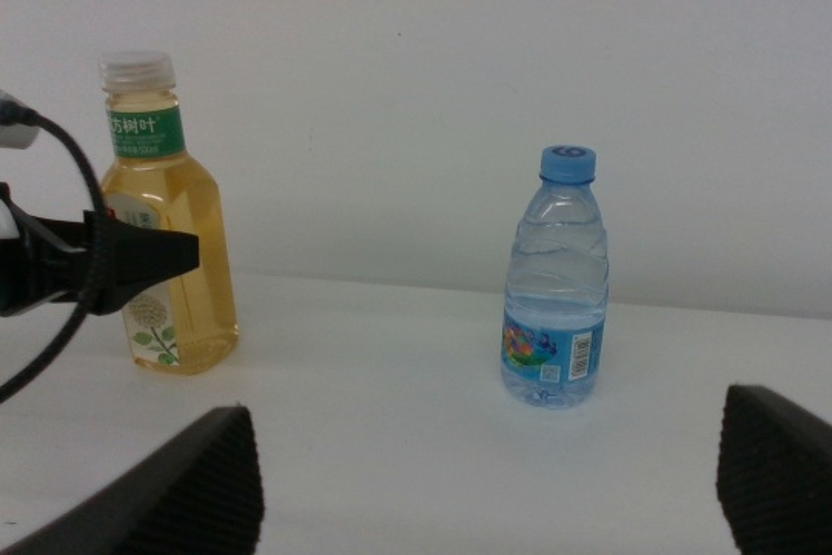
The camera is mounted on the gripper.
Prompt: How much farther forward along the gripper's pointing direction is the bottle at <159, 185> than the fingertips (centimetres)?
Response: 32.0 cm

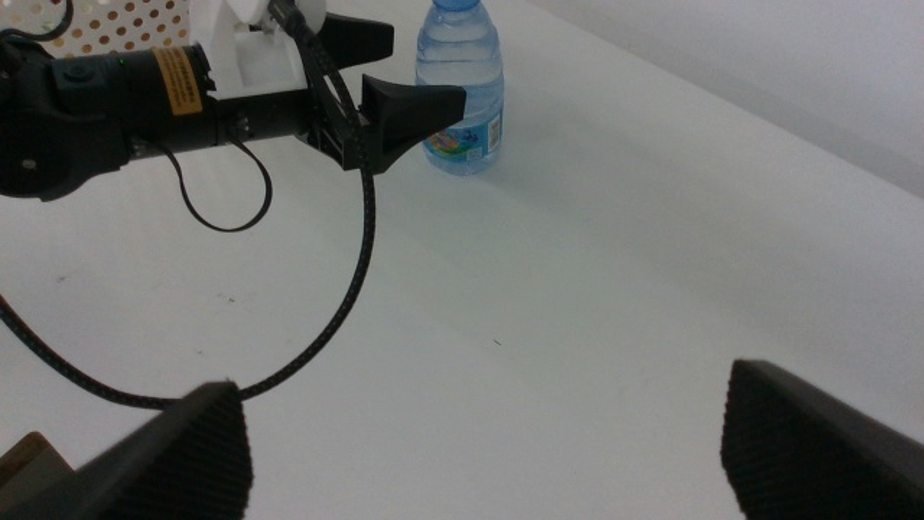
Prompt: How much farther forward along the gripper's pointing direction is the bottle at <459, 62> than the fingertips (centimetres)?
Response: 37.1 cm

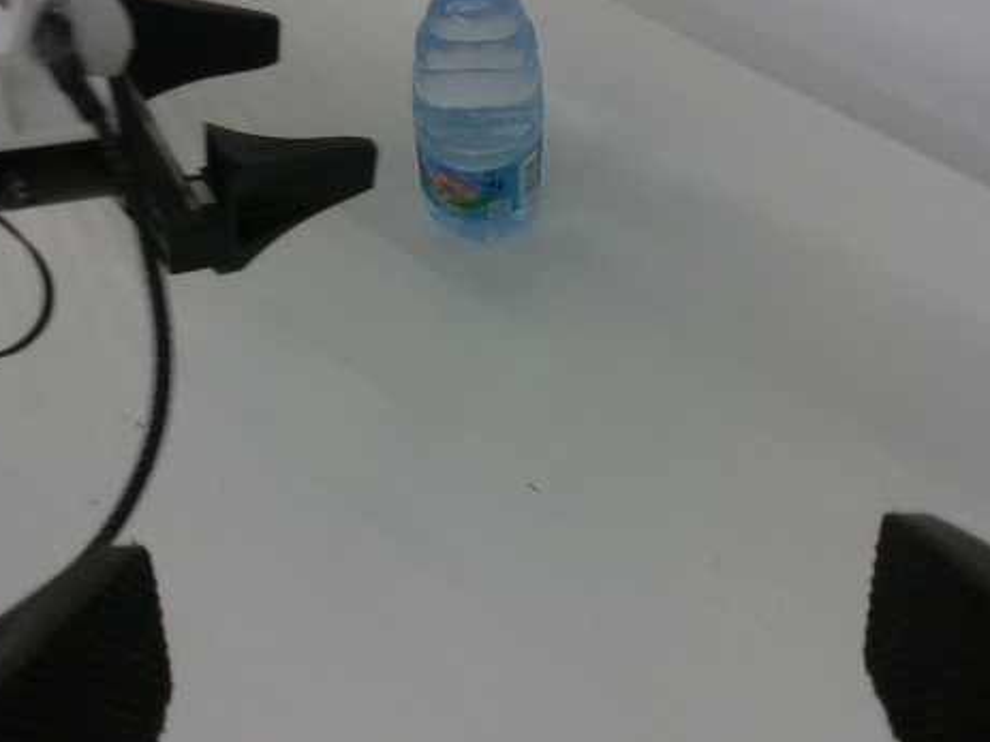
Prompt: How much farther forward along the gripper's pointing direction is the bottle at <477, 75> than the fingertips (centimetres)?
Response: 36.8 cm

